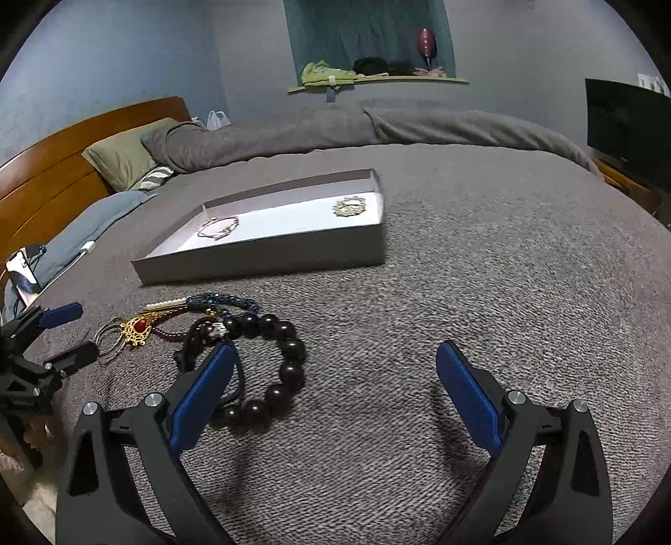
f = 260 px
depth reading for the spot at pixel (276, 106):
2.029m.
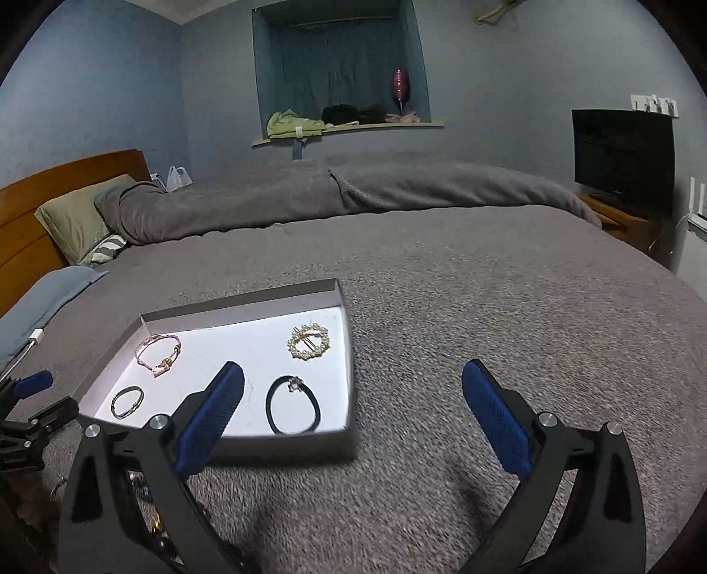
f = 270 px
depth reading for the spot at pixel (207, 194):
0.918m.
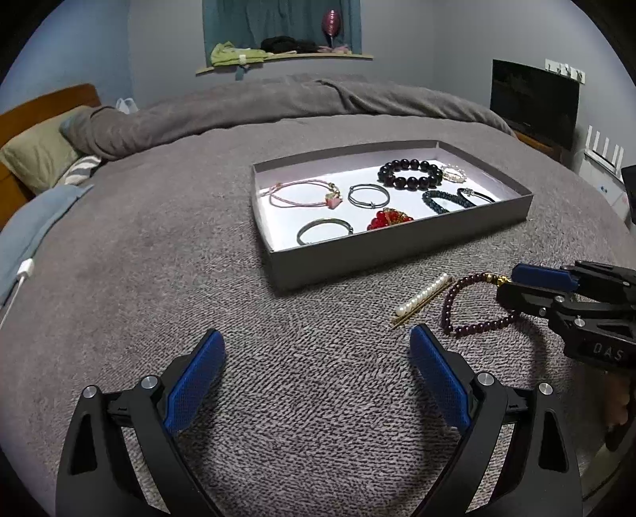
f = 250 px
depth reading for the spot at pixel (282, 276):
0.157m.
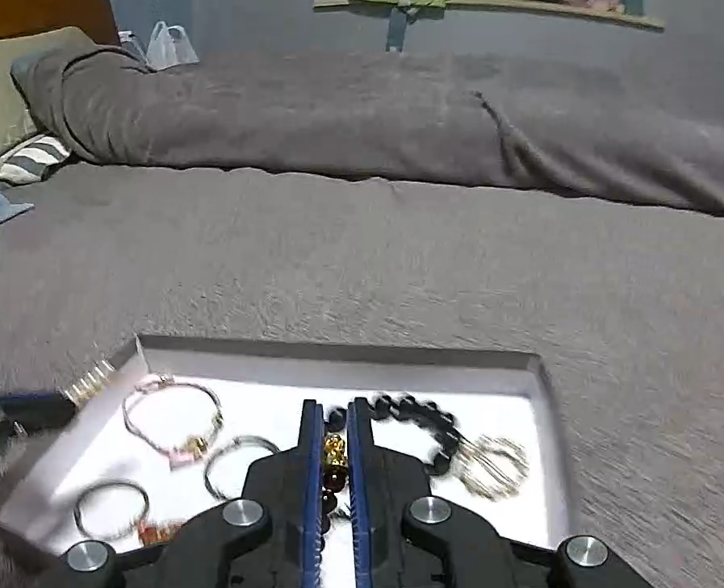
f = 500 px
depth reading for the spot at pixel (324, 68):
1.159m.
